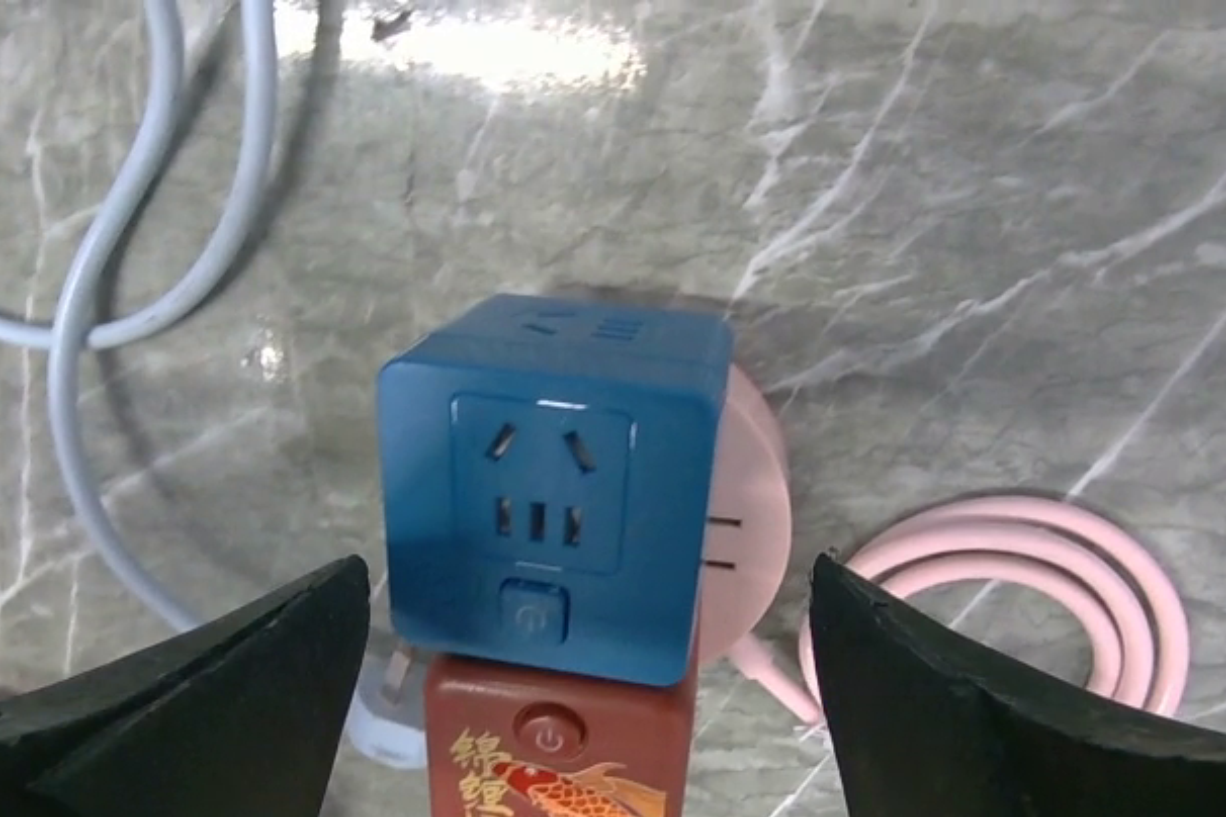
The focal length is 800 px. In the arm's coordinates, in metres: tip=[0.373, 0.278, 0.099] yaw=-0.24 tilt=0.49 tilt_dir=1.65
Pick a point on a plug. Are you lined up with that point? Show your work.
Plug: pixel (549, 425)
Where the gripper would land: (584, 580)
Error right in the picture ≈ -0.005 m
Error up in the picture ≈ 0.032 m
Picture right, in the arm's axes = (cos(yaw), sin(yaw)) = (cos(-0.24), sin(-0.24)) = (0.971, -0.238)
Picture up, in the arm's axes = (-sin(yaw), cos(yaw)) = (0.238, 0.971)
Move = error right * picture right + error up * picture up = -0.005 * (0.971, -0.238) + 0.032 * (0.238, 0.971) = (0.003, 0.032) m
New position = tip + move = (0.373, 0.278) + (0.003, 0.032) = (0.376, 0.310) m
Distance to move = sqrt(0.003^2 + 0.032^2) = 0.032 m
Lined up (within 0.02 m)? 0.032 >= 0.02, so no
